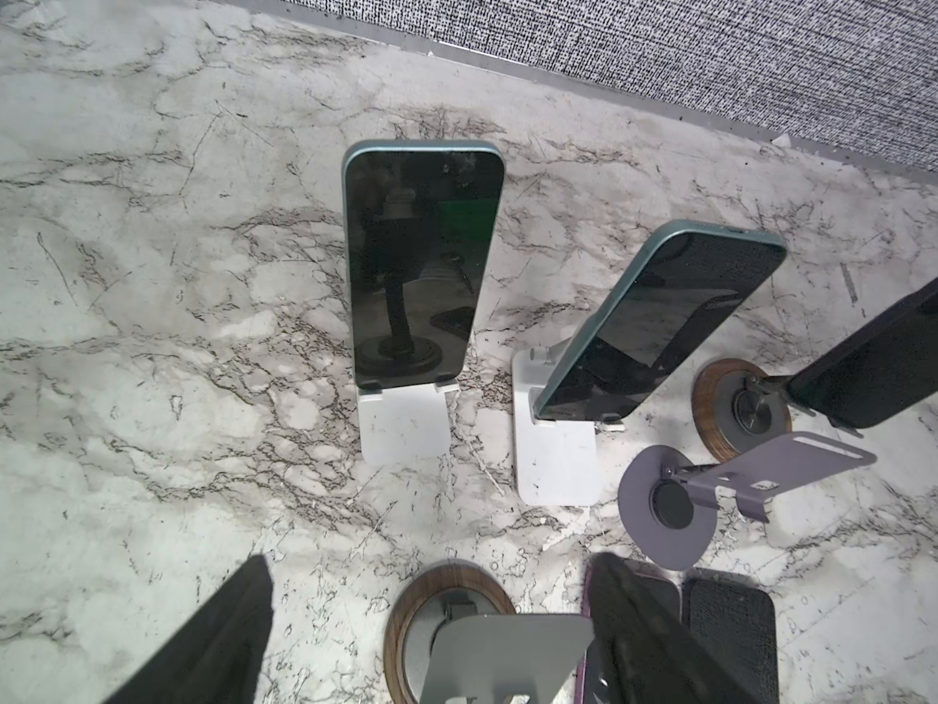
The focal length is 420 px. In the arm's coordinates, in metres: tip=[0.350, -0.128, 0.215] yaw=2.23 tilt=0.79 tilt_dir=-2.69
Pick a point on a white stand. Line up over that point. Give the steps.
White stand: at (401, 414)
Where the gripper would land: (364, 509)
Error right in the image ≈ 0.024 m
Error up in the image ≈ 0.061 m
Image right, in the arm's axes = (cos(yaw), sin(yaw)) = (cos(2.23), sin(2.23)) = (-0.612, 0.790)
Image up, in the arm's axes = (-sin(yaw), cos(yaw)) = (-0.790, -0.612)
Move = error right × image right + error up × image up = 0.024 × (-0.612, 0.790) + 0.061 × (-0.790, -0.612) = (-0.063, -0.018) m
Target = tip + move = (0.350, -0.128) + (-0.063, -0.018) = (0.287, -0.146) m
Length of the move = √((-0.063)² + (-0.018)²) = 0.066 m
Lined up to begin with (within 0.02 m)? 0.066 ≥ 0.02, so no
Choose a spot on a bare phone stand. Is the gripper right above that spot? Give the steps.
Bare phone stand: at (667, 487)
Where the gripper would land: (364, 509)
Error right in the image ≈ 0.234 m
Error up in the image ≈ 0.011 m
Image right, in the arm's axes = (cos(yaw), sin(yaw)) = (cos(2.23), sin(2.23)) = (-0.612, 0.790)
Image up, in the arm's axes = (-sin(yaw), cos(yaw)) = (-0.790, -0.612)
Move = error right × image right + error up × image up = 0.234 × (-0.612, 0.790) + 0.011 × (-0.790, -0.612) = (-0.152, 0.178) m
Target = tip + move = (0.350, -0.128) + (-0.152, 0.178) = (0.198, 0.050) m
Length of the move = √((-0.152)² + 0.178²) = 0.234 m
Lined up (within 0.02 m)? 0.234 ≥ 0.02, so no
